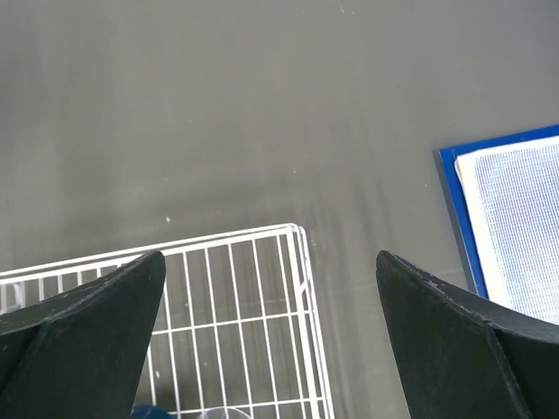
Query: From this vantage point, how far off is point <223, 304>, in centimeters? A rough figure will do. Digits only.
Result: 42
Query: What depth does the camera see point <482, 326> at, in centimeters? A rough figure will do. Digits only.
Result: 7
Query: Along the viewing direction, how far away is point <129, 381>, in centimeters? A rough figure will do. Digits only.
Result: 11
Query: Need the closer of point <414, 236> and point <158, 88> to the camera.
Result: point <414, 236>
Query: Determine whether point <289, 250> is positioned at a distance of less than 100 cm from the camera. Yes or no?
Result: Yes
